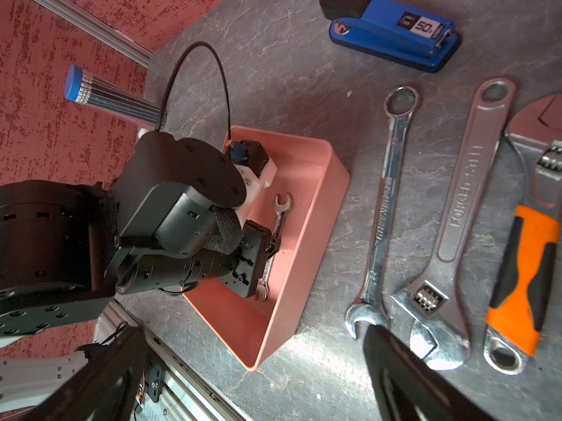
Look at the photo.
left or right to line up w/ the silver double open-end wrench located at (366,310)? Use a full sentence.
Compared with the jaws, the silver double open-end wrench located at (366,310) is off to the right.
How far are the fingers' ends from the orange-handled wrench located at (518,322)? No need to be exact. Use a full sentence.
Distance from the claw tips to the orange-handled wrench located at (518,322) is estimated at 22 centimetres.
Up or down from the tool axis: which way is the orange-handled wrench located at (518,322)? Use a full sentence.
To aim directly at the orange-handled wrench located at (518,322), the end effector must shift, in its own frame, down.
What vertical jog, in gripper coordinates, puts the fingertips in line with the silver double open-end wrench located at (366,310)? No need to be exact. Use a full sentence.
For the arm to point straight at the silver double open-end wrench located at (366,310), its up/down shift in the tool frame is 12 centimetres down.
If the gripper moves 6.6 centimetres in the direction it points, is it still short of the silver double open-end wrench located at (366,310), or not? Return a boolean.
True
